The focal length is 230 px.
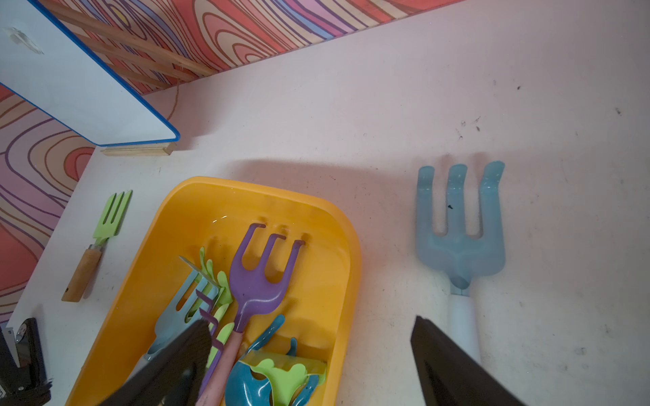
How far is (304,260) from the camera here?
0.824ft

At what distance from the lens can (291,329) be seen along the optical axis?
0.758ft

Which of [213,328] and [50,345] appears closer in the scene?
[213,328]

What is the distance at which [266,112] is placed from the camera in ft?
1.211

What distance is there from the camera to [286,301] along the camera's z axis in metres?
0.243

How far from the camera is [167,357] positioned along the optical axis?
7.3 centimetres

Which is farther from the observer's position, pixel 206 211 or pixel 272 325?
pixel 206 211

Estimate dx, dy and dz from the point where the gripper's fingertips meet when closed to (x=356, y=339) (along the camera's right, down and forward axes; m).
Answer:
(0.037, 0.066, 0.113)

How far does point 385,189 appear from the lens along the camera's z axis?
24.9 cm

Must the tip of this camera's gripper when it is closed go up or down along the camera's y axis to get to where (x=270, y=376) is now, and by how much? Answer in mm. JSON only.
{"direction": "down", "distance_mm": 91}

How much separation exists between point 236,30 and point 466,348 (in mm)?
518

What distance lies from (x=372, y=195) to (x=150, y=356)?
30.2cm

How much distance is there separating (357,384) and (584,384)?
0.152 metres

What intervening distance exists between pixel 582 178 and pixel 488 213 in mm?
76

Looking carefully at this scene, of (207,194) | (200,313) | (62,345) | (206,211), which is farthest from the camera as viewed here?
(62,345)

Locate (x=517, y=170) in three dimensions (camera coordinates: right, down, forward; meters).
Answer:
(0.187, -0.028, 0.210)

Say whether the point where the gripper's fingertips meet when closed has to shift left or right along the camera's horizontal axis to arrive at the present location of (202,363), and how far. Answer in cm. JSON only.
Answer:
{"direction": "left", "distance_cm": 4.5}

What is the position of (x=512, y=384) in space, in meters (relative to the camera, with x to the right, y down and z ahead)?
(0.141, 0.121, 0.163)

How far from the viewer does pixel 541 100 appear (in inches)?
8.83

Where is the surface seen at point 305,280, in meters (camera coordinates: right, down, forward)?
(-0.011, 0.078, 0.243)

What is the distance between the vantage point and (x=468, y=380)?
0.063 meters

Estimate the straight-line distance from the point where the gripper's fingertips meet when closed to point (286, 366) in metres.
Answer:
0.136

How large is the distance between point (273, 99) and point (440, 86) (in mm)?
244

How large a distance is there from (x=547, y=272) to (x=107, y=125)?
22.99 inches

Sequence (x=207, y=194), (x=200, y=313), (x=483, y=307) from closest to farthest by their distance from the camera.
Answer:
(x=483, y=307) → (x=200, y=313) → (x=207, y=194)

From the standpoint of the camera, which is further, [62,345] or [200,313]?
[62,345]

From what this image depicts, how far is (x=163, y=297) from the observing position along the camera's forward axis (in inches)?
11.23
